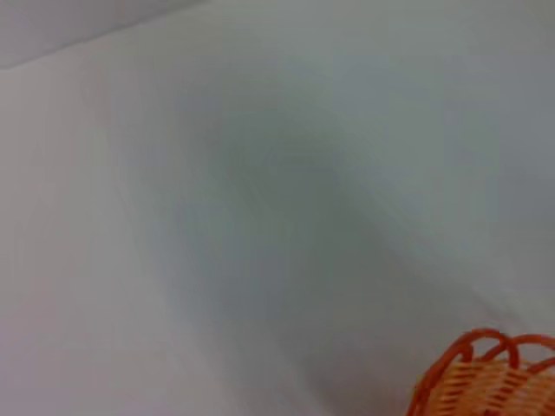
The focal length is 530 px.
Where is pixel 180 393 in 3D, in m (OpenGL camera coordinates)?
(-0.038, -0.077, -0.224)

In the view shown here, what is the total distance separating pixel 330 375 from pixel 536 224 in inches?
6.12

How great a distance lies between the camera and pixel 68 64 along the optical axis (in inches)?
11.33

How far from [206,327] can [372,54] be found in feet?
0.67

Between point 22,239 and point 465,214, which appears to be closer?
point 22,239

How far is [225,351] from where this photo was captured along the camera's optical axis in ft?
0.77

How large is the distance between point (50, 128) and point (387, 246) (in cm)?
18.2

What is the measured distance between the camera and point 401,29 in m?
0.35

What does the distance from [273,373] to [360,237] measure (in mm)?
85

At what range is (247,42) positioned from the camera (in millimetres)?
322

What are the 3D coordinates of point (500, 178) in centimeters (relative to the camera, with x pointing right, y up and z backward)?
(13.6, 1.9, -31.5)

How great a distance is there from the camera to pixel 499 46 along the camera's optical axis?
36.7cm

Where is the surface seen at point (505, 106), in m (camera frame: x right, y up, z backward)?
(0.150, 0.067, -0.342)

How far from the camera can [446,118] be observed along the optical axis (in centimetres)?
32.7

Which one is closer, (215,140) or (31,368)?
(31,368)

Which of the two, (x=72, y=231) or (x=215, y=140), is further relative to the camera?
(x=215, y=140)

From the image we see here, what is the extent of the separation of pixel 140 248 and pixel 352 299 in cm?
10.5

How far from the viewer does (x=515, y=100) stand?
346 mm

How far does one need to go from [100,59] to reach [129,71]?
17 mm

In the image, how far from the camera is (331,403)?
235mm

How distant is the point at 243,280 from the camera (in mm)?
253
